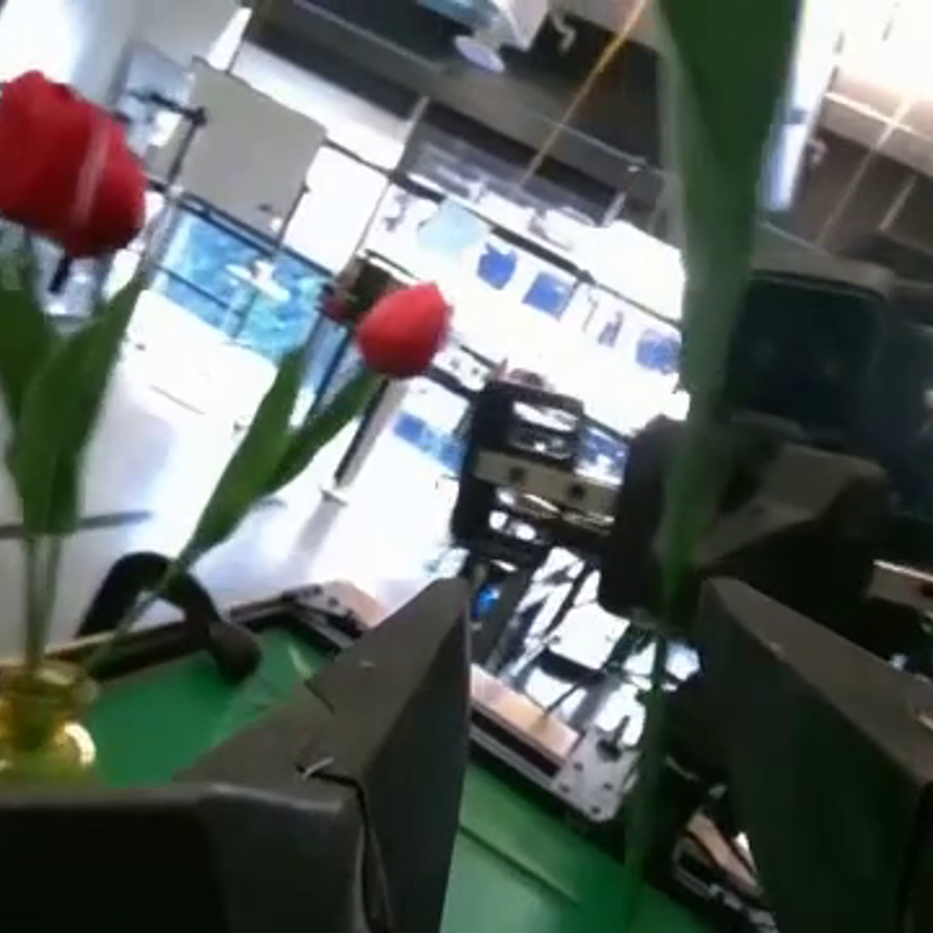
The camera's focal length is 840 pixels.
Position of the flower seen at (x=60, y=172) w.r.t. the fingertips, camera axes x right, y up, z forward, in meters. (-0.148, 0.113, 0.148)
